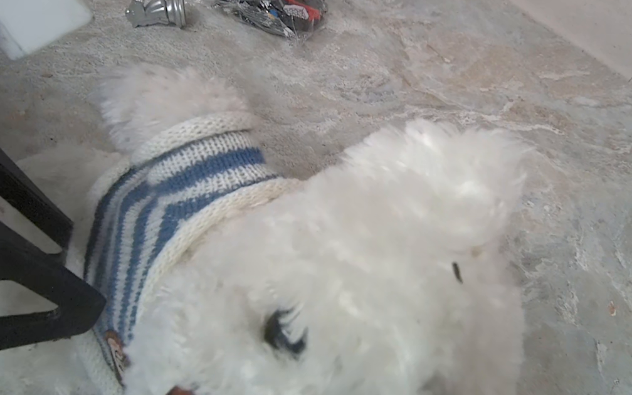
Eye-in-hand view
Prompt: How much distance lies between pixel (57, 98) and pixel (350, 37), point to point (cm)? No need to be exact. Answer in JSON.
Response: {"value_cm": 27}

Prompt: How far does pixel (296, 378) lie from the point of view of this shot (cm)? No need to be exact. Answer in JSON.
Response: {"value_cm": 10}

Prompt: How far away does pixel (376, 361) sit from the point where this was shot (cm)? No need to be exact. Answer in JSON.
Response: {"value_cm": 9}

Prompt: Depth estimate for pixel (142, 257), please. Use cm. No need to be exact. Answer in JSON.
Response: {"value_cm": 16}

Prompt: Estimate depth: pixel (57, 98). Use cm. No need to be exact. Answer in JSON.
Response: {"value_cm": 39}

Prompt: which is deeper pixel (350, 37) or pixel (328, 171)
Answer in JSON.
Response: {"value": "pixel (350, 37)"}

